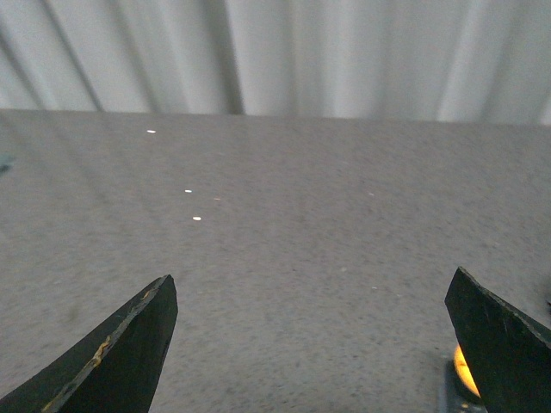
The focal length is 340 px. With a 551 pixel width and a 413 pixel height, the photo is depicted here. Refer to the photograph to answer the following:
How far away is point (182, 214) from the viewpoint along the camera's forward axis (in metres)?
0.45

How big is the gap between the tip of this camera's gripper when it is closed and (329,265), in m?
0.27

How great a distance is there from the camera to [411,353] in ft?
0.93

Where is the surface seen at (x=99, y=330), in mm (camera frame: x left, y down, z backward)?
(38, 26, -74)

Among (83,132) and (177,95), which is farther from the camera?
(83,132)

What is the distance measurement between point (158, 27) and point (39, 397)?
586 millimetres

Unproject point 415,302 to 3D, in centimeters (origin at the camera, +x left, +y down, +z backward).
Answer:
(-13.0, 8.5, -31.8)

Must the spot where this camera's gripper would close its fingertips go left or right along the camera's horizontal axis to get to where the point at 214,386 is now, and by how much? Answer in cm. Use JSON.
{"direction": "left", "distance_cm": 6.0}

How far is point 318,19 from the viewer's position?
486 mm

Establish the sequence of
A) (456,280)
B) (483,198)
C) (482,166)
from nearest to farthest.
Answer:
(456,280) < (483,198) < (482,166)

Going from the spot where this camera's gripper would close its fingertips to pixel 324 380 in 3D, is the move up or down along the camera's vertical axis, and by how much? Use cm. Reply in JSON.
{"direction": "down", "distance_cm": 11.7}

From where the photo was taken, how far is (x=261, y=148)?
21.94 inches

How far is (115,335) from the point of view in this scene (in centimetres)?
7.2

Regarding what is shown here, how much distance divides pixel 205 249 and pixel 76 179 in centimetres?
29.4

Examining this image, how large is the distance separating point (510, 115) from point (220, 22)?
46.7 centimetres

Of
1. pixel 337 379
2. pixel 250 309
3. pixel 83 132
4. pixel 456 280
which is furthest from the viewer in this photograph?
pixel 83 132

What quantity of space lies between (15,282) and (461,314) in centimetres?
46.0

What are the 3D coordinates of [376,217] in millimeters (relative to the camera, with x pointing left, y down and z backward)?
(-121, 7, -409)

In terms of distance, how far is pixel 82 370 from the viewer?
0.208 ft

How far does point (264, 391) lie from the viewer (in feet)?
0.89

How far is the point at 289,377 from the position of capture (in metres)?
0.28

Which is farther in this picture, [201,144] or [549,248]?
[201,144]

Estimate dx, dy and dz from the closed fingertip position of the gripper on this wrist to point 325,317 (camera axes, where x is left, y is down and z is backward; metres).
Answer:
(-0.036, 0.079, -0.215)

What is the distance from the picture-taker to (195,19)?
0.51 meters

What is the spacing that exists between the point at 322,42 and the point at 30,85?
1.842ft

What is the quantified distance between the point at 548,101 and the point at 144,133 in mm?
657

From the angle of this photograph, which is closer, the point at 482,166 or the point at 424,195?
the point at 424,195
